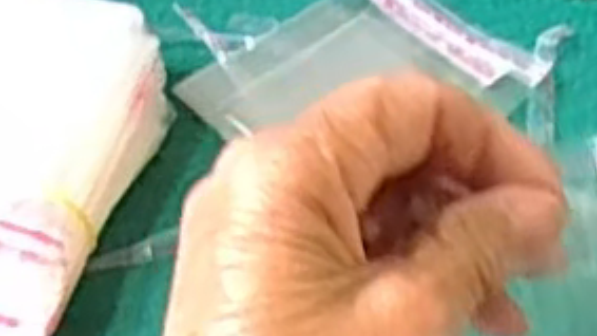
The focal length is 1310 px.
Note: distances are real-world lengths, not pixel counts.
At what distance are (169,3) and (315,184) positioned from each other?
0.233m

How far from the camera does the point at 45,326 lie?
0.366 m

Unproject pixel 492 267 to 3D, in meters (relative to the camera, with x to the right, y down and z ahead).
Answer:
(0.041, 0.021, 0.275)

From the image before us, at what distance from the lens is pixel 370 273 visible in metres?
0.258

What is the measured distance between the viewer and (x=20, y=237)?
1.210ft

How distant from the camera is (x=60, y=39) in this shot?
414mm

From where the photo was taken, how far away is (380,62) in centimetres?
45.0

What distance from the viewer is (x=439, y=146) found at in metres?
0.280

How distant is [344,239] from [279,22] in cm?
21.4

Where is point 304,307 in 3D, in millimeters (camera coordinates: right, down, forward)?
(1, 26, 243)

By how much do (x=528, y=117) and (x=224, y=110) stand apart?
0.329ft

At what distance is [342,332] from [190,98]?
0.204 metres

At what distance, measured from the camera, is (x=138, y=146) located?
408mm

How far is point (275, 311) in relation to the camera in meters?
0.242

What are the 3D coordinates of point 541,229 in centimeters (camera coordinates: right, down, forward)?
(5.4, 1.4, 28.9)

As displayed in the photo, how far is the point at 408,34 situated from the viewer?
0.455m
